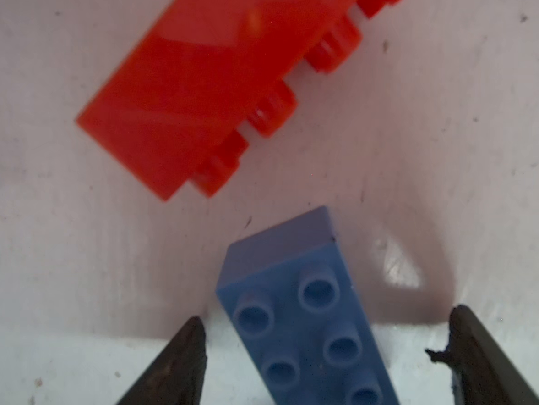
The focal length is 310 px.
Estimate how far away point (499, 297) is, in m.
0.101
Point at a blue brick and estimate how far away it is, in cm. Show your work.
Pixel: (284, 290)
Edge pixels: (254, 363), (367, 321)
Apparent size = √((367 − 254)² + (363 − 321)²) = 121 px
True size ≈ 3.0 cm
Depth = focal length × true size ÷ apparent size = 310 × 3.0 ÷ 121 = 7.7 cm
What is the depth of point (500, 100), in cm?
8.3
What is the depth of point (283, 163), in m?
0.086
